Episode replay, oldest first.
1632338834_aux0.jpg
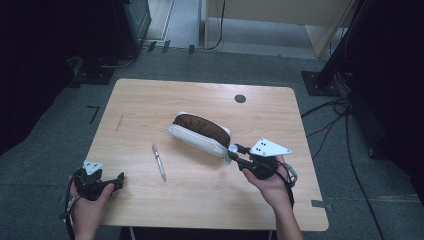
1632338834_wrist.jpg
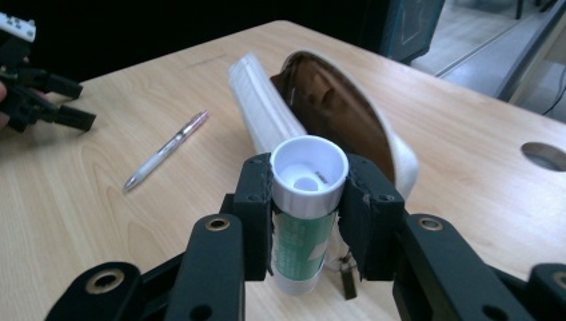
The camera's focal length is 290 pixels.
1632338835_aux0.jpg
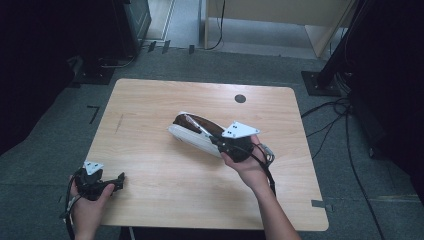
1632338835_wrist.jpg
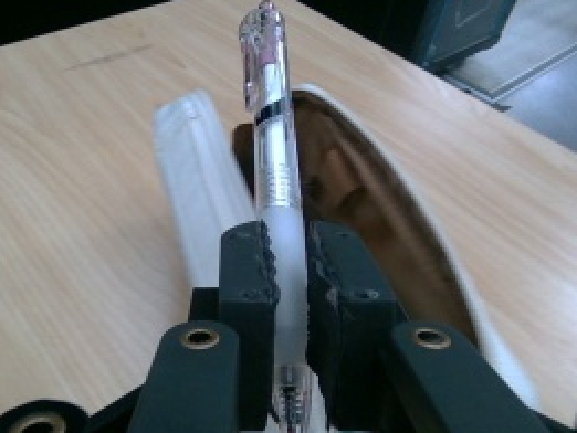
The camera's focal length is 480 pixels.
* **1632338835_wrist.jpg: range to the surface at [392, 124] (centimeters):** 41.7
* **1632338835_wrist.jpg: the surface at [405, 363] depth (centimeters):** 6.7
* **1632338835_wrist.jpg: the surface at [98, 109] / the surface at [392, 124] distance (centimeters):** 24.5
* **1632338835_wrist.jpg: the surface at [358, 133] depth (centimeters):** 22.3
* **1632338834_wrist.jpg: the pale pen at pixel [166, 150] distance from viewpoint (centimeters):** 32.9
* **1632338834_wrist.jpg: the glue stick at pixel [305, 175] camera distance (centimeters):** 10.1
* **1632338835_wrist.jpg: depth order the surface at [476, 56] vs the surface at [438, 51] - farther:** surface at [476, 56]
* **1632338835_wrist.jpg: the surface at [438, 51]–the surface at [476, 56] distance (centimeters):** 38.5
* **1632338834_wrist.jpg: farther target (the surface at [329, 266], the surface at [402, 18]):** surface at [402, 18]
